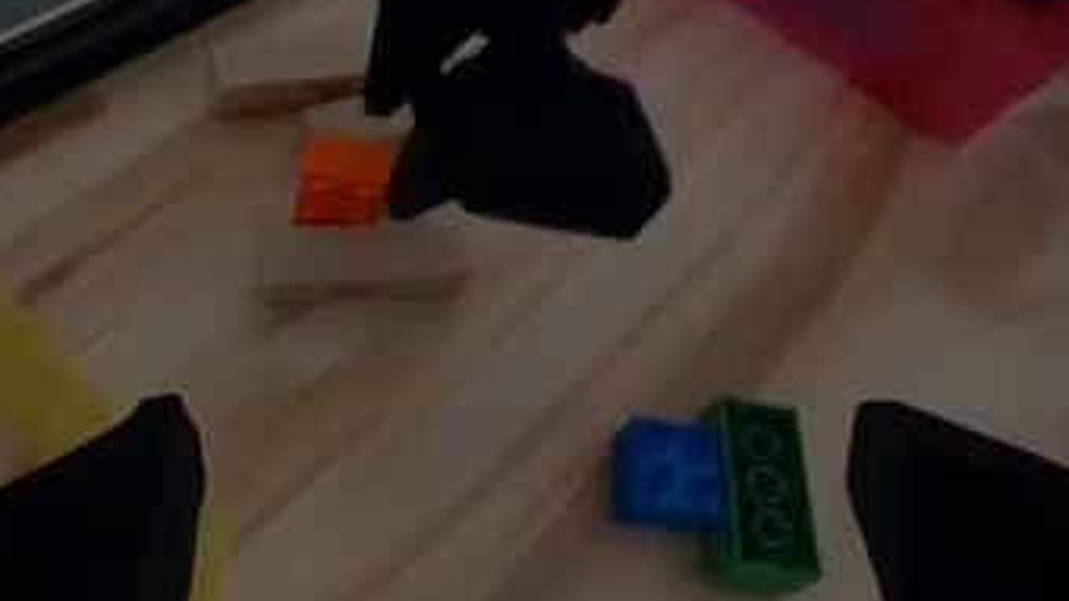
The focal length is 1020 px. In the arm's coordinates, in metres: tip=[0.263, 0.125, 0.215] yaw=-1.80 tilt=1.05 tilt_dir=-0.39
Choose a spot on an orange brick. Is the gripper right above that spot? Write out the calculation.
Orange brick: pixel (347, 174)
Going straight down, the gripper lands: below the image
Error right in the image ≈ 0.000 m
Error up in the image ≈ 0.211 m
Image right, in the arm's axes = (cos(yaw), sin(yaw)) = (cos(-1.80), sin(-1.80)) = (-0.227, -0.974)
Image up, in the arm's axes = (-sin(yaw), cos(yaw)) = (0.974, -0.227)
Move = error right * image right + error up * image up = 0.000 * (-0.227, -0.974) + 0.211 * (0.974, -0.227) = (0.206, -0.048) m
Target = tip + move = (0.263, 0.125) + (0.206, -0.048) = (0.469, 0.077) m
Length of the move = sqrt(0.206^2 + (-0.048)^2) = 0.212 m
Lined up (within 0.02 m)? 0.212 >= 0.02, so no
